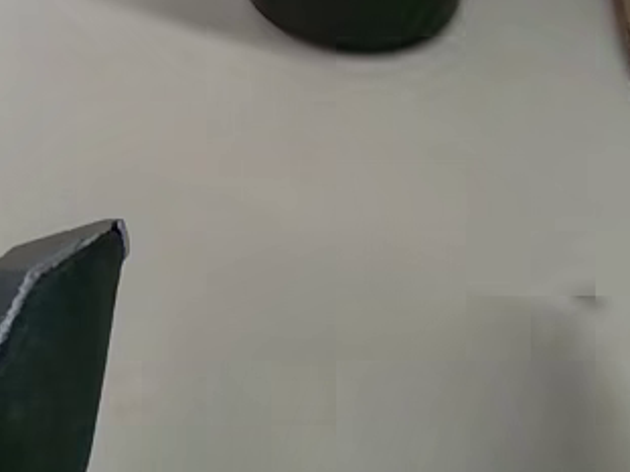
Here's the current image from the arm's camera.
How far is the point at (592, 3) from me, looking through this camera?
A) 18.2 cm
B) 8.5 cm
A
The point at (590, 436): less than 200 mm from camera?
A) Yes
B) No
A
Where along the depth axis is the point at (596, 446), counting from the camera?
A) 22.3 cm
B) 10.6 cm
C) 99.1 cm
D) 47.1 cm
B
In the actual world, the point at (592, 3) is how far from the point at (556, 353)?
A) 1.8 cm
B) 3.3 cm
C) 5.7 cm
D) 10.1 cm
D
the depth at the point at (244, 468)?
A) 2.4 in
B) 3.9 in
B
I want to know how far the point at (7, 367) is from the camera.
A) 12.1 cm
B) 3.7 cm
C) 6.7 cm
C
